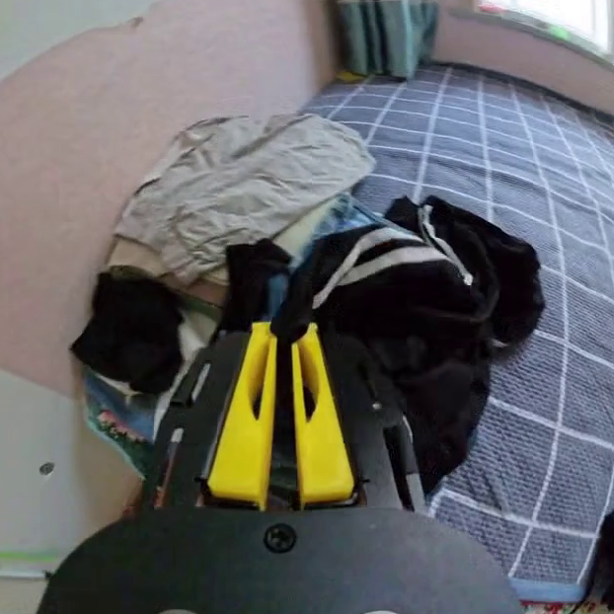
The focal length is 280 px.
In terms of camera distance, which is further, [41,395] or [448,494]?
[41,395]

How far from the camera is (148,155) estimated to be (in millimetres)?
459

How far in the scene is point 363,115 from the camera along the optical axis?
76.9 cm

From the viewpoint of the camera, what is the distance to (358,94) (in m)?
0.879

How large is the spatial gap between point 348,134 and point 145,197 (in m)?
0.421

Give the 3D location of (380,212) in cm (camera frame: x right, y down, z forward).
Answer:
(14.4, -18.3, 51.8)

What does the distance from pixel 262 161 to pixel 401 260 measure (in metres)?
0.282

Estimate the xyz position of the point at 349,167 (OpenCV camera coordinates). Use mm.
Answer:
(84, -263, 489)

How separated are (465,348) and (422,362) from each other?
0.070 metres

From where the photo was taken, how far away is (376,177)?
0.582 m

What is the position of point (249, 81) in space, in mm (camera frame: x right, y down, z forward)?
(-146, -632, 620)

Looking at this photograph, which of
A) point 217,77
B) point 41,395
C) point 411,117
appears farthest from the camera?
point 411,117

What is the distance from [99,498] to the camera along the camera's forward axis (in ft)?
1.684

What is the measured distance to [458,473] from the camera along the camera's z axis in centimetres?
28.0

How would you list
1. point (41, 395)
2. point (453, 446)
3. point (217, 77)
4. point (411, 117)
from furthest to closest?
1. point (411, 117)
2. point (217, 77)
3. point (41, 395)
4. point (453, 446)

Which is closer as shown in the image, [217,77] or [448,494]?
[448,494]

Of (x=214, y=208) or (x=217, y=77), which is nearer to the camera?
(x=214, y=208)

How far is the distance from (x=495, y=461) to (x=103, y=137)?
2.599 ft

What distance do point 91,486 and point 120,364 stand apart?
0.472 m

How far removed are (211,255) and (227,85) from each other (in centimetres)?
53.9

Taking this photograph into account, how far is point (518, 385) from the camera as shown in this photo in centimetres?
32.1

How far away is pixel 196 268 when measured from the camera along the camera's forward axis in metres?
0.364

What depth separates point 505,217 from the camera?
1.548 ft
